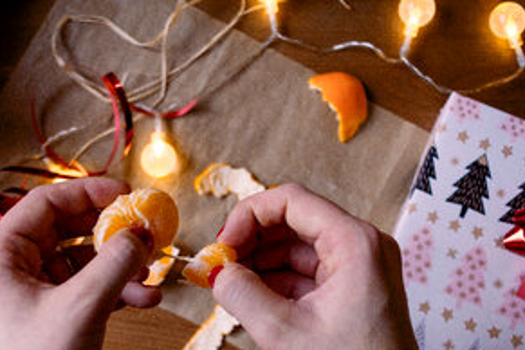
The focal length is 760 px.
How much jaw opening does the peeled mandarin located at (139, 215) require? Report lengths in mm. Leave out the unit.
45

